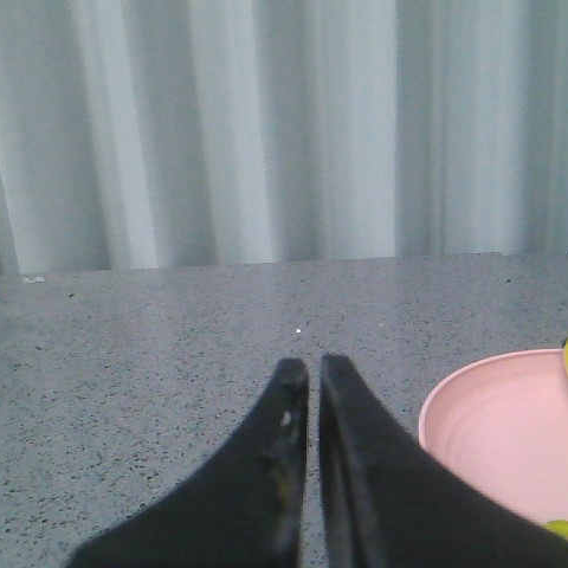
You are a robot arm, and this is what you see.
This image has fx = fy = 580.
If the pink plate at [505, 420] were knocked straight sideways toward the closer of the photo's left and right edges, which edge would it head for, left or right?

right

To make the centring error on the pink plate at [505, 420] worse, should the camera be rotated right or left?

left

